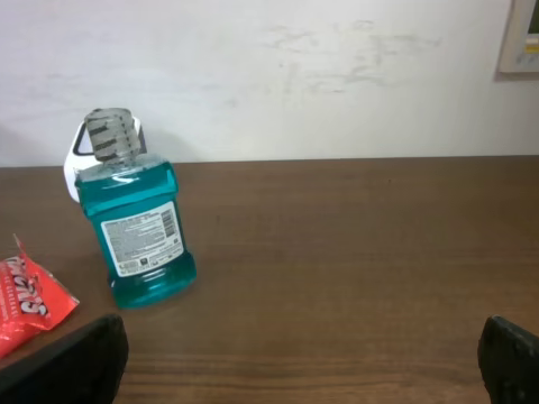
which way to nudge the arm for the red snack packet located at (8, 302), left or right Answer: Left
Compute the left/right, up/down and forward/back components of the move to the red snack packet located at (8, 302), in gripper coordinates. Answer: Left: 24.2 cm, down: 12.8 cm and forward: 16.1 cm
